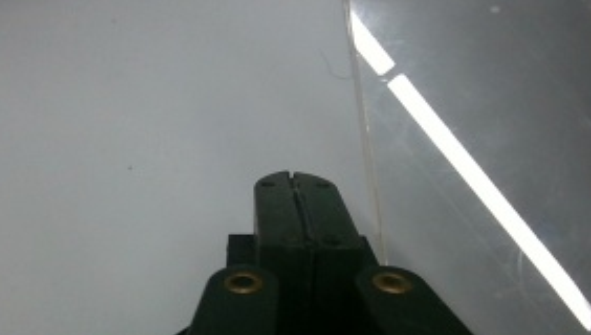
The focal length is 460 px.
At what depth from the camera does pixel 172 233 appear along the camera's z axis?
0.449 ft

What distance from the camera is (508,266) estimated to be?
0.412 ft

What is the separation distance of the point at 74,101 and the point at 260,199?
10.9cm

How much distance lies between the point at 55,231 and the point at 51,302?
23 mm

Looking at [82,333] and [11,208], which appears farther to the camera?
[11,208]

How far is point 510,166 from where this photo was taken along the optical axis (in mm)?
140

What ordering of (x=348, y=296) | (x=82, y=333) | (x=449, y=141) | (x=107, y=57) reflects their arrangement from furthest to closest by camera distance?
(x=107, y=57) → (x=449, y=141) → (x=82, y=333) → (x=348, y=296)

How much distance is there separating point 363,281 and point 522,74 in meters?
0.113

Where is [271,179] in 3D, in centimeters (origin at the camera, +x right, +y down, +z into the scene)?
(-0.6, 0.3, 10.8)

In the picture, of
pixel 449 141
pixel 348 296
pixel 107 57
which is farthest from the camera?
pixel 107 57

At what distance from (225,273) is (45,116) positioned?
0.127m

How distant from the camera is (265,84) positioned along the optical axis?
161 mm

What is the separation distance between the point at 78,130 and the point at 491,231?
139 mm

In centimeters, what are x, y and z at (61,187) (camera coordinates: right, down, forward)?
(-8.0, 0.7, 14.8)

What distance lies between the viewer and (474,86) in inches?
6.07

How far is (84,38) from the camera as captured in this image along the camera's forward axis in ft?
0.592

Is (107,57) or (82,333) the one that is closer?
(82,333)

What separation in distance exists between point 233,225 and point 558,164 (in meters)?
0.096

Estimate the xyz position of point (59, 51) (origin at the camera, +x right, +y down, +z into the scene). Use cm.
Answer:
(-9.7, -4.8, 17.9)

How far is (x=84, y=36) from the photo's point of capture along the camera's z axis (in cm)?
18.1

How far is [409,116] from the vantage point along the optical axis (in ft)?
0.494

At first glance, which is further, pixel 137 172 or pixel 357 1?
pixel 357 1

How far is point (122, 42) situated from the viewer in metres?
0.178
